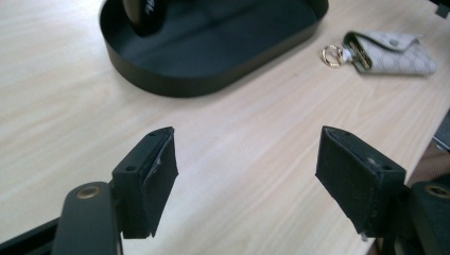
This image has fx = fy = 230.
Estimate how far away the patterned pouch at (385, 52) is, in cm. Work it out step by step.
Actual size ~ 13.8 cm
Opposite edges: (323, 50), (428, 54)
Size in the image = sqrt((428 - 323)**2 + (54 - 50)**2) = 105 px
Depth = focal length * actual size / size in the image = 230 * 13.8 / 105 = 30.2 cm
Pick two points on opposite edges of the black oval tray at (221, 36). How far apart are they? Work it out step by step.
Actual size ~ 19.3 cm
Opposite edges: (107, 48), (290, 48)
Size in the image = 290 - 107 = 183 px
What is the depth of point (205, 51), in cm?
25.4
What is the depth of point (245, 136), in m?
0.208
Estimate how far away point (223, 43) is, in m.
0.265
